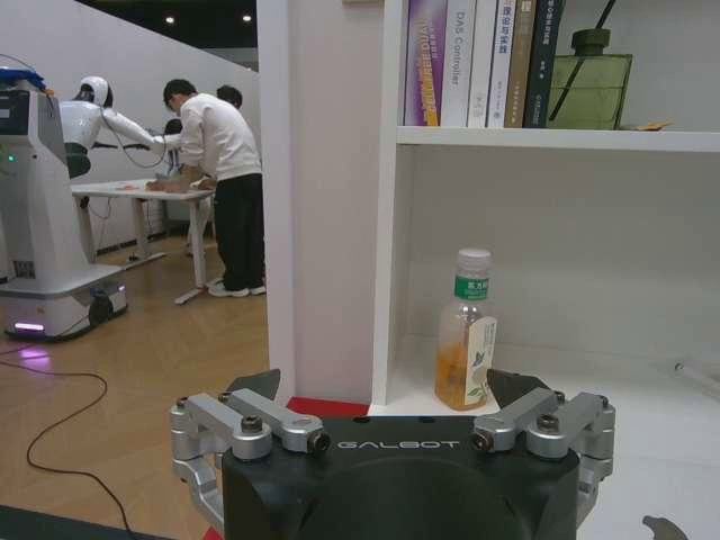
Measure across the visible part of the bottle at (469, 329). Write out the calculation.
Physical size ≈ 6.7 cm
Edges: (440, 327), (495, 332)
Size in the image = sqrt((495 - 440)^2 + (332 - 327)^2) = 55 px
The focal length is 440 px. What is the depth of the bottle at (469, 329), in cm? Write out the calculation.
Depth = focal length * physical size / size in the image = 440 * 6.7 / 55 = 53.6 cm
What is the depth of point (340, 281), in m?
0.804
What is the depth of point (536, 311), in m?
0.741
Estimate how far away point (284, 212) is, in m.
0.779
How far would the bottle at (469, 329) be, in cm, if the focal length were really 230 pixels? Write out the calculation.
Depth = focal length * physical size / size in the image = 230 * 6.7 / 55 = 28.0 cm
